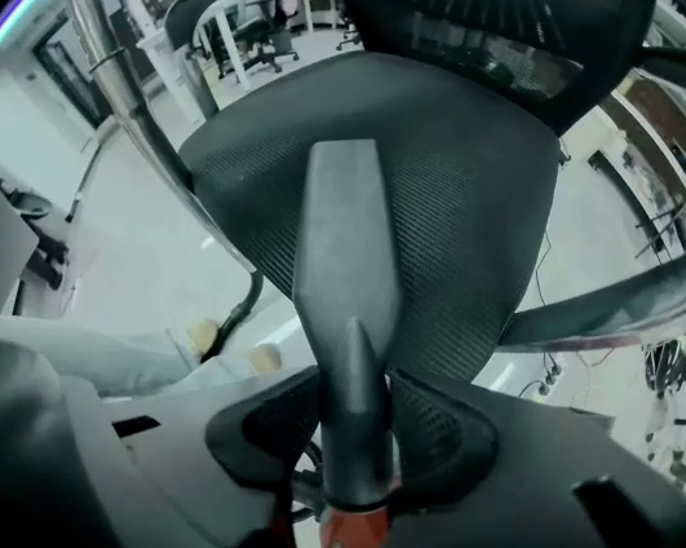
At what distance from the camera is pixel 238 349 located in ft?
1.893

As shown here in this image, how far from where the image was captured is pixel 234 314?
631 mm

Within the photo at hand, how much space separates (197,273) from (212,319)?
0.760 feet

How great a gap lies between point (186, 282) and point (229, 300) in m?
0.266

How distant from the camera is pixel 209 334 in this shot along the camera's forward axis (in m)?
0.590

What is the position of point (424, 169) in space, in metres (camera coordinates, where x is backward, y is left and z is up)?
(-0.168, -0.078, 0.102)

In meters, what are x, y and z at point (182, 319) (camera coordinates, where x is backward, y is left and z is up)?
(-0.652, 0.634, -0.180)

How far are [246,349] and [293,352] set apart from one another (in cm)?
16.0

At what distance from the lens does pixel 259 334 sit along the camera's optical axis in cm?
60.6

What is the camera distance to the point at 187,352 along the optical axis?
22.54 inches

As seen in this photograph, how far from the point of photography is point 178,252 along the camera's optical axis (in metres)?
0.776

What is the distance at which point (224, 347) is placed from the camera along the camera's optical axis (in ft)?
1.909

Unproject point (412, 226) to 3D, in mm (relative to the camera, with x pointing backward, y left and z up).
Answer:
(-159, -60, 41)

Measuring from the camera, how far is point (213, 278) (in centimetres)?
71.1

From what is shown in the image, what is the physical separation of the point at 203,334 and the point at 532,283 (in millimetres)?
1207

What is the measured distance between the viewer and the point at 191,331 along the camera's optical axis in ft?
1.962
